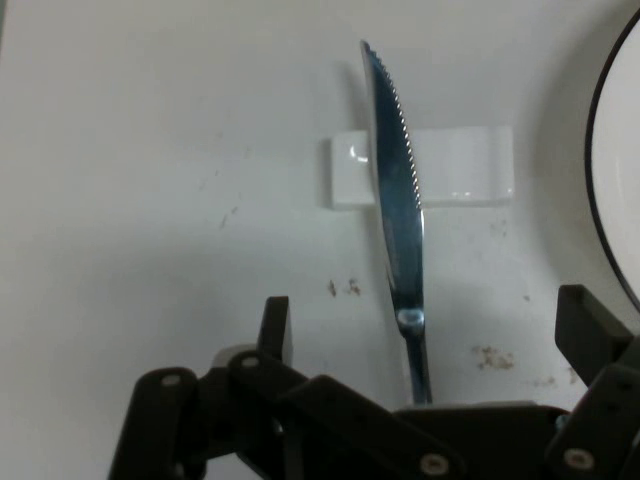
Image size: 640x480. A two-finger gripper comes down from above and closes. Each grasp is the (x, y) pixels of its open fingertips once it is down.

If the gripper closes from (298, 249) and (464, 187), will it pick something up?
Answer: No

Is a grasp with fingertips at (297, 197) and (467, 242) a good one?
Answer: Yes

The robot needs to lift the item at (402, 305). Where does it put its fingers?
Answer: [[301, 194], [469, 238]]

